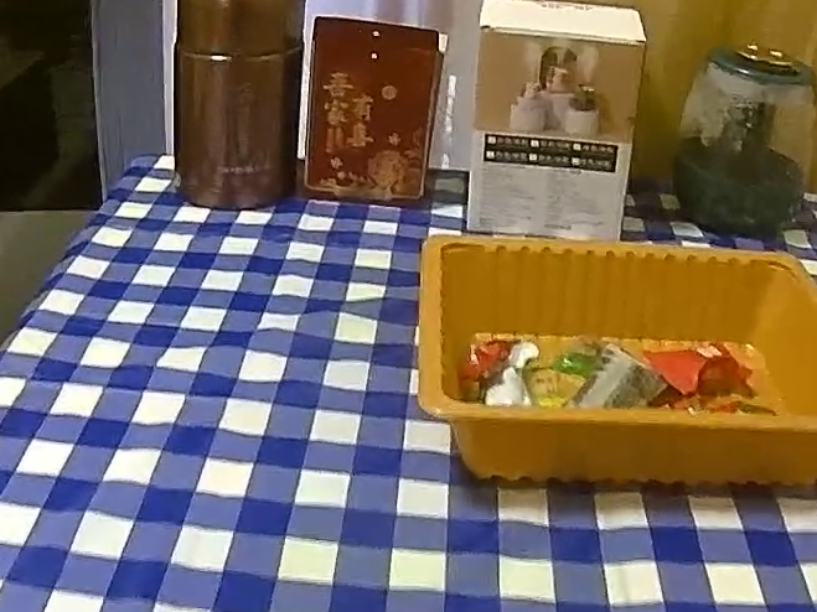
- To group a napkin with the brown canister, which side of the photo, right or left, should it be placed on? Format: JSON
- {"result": "left"}
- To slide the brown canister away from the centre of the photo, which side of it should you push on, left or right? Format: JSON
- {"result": "right"}
